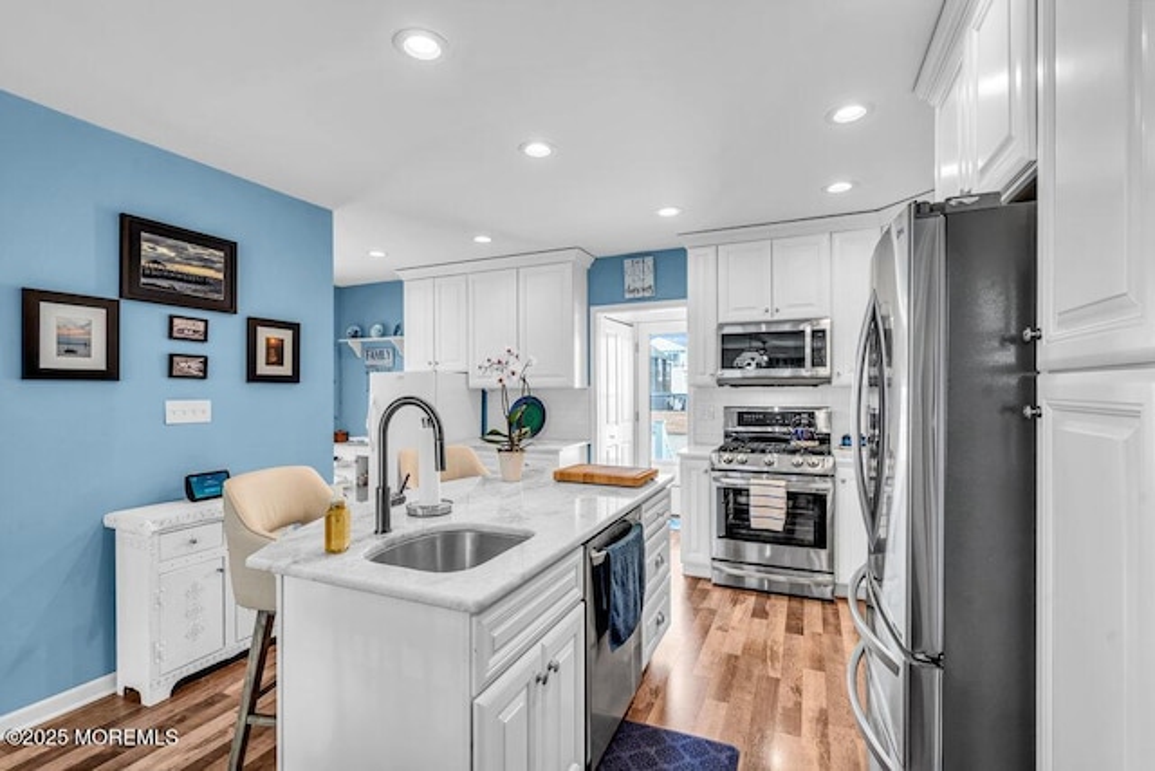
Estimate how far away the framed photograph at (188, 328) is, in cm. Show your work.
Edges: (168, 326), (208, 331)
Real size ≈ 21.9 cm
Size in the image = √((208 − 168)² + (331 − 326)²) = 40 px
Focal length ≈ 550 px
Distance from the camera = focal length × real size / size in the image = 550 × 21.9 / 40 = 301.1 cm
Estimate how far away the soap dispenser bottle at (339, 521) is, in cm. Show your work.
Edges: (337, 490), (337, 554)
Real size ≈ 17.8 cm
Size in the image = 554 − 490 = 64 px
Distance from the camera = focal length × real size / size in the image = 550 × 17.8 / 64 = 153.0 cm
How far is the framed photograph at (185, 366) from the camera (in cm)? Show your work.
Edges: (168, 365), (208, 367)
Real size ≈ 21.7 cm
Size in the image = √((208 − 168)² + (367 − 365)²) = 40 px
Distance from the camera = focal length × real size / size in the image = 550 × 21.7 / 40 = 298.4 cm
